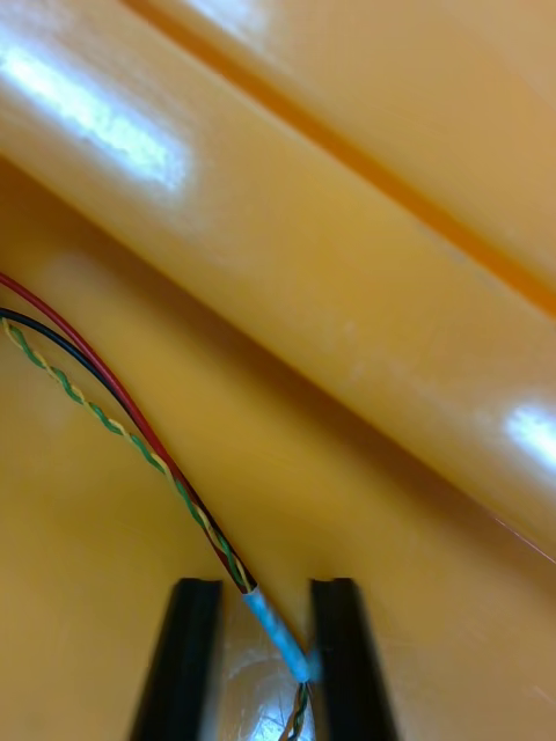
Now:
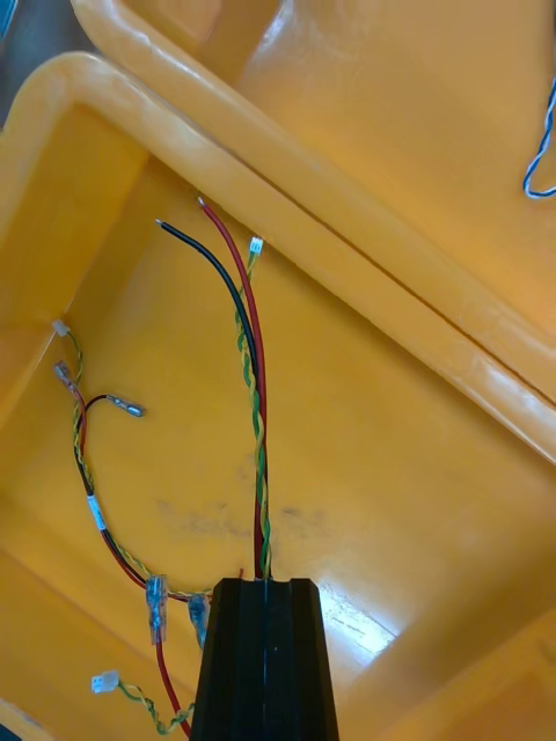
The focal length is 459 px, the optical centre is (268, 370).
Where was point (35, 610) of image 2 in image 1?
out of view
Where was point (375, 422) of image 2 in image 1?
[456, 701]
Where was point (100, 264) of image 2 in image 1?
out of view
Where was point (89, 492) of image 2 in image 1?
out of view
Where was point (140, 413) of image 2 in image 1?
out of view
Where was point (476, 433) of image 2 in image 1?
out of view
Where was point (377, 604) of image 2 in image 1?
out of view
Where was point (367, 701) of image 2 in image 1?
out of view
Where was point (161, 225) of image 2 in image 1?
out of view
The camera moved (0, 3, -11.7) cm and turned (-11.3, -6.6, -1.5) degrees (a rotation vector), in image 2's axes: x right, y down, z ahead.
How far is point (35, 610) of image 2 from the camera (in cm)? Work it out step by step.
In image 1: out of view, so can't triangulate
Estimated depth ~ 28.3 cm
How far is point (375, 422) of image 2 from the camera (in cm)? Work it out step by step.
In image 1: (456, 701)
Lens distortion: too large to triangulate
Estimated depth ~ 22.7 cm
